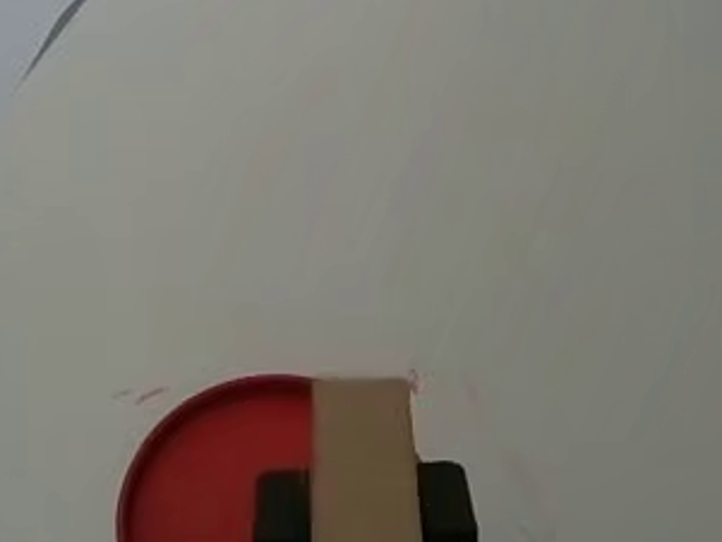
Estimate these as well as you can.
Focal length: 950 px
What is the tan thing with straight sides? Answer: It looks like a plain rectangular block.
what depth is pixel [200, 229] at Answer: 24.6 cm
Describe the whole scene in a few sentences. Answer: A pale, plain surface with a few faint reddish marks fills most of the view. At the bottom, a tan block sits between two black gripper fingers, partly covering a round red object with a raised rim. A lighter area with a dark streak shows in the top left corner.
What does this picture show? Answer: It shows a close view from a gripper with a tan block between its black fingers, above a red round dish-like object on a pale surface.
